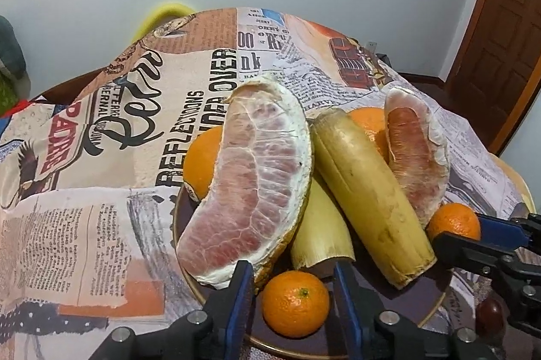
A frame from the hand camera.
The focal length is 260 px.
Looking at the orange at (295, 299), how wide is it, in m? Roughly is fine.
~0.03 m
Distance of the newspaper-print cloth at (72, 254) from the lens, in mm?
~128 mm
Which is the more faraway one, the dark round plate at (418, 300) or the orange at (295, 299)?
the dark round plate
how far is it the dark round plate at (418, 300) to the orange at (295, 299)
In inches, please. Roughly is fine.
~3 in
